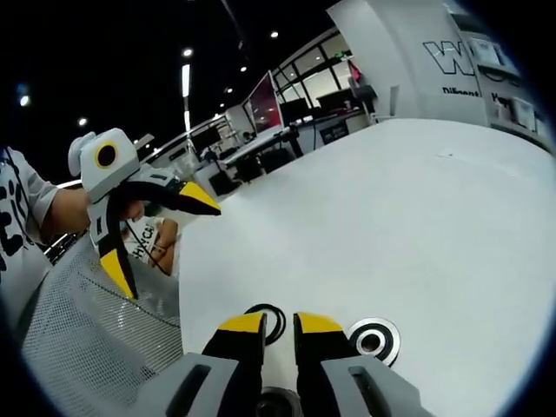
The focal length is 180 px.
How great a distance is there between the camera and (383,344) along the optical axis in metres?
0.084

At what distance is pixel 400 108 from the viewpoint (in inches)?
55.69

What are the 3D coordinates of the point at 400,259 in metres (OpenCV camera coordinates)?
(0.121, 0.038, 0.152)

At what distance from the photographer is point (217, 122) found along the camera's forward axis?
13.586 feet

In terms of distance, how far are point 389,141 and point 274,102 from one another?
40.7cm

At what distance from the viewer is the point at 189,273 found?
28.4 centimetres

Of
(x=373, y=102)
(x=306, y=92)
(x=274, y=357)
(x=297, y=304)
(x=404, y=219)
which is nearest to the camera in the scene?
(x=274, y=357)

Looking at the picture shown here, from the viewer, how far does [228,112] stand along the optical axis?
4170 mm

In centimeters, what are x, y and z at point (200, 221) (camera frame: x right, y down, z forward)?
(-23.0, -0.1, 49.6)

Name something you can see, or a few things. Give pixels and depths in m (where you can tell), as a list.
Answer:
- wheel (376,340): 0.089 m
- ring (281,321)

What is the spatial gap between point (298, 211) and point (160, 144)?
530.3 cm

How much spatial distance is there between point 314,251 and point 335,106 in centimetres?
296.1

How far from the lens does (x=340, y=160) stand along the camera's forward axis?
456mm

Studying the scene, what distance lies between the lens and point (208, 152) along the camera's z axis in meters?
3.144

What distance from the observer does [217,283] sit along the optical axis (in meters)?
0.234

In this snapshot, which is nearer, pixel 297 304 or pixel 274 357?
pixel 274 357

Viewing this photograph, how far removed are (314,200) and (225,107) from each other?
518.5 centimetres

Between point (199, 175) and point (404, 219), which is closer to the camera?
point (404, 219)
